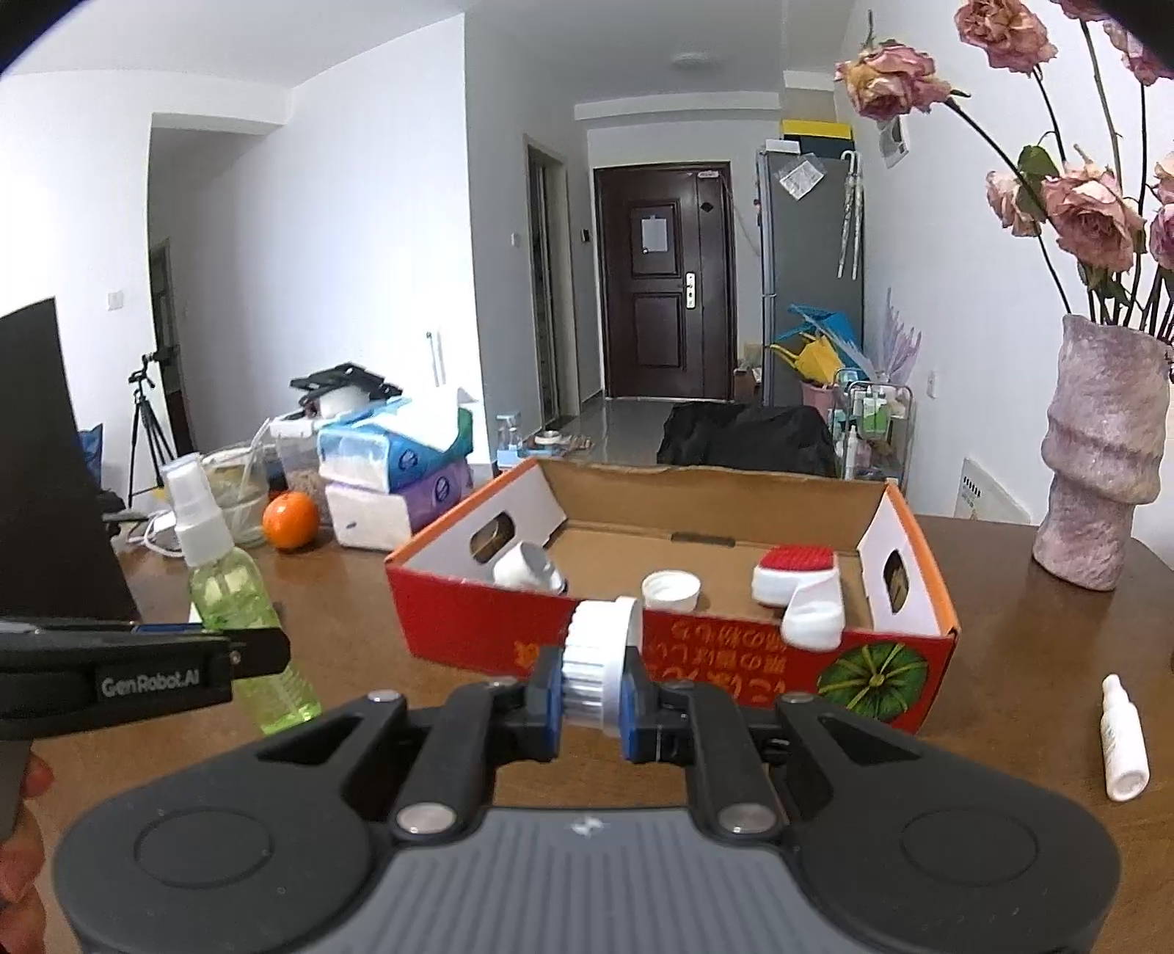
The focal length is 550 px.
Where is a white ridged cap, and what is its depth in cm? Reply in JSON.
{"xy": [601, 630], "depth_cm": 12.8}
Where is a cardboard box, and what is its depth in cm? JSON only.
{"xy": [609, 525], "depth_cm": 51.9}
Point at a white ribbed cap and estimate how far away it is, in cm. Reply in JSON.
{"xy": [202, 528], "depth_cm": 16.8}
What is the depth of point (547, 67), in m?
2.800
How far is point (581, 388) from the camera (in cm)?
435.1
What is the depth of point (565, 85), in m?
3.164
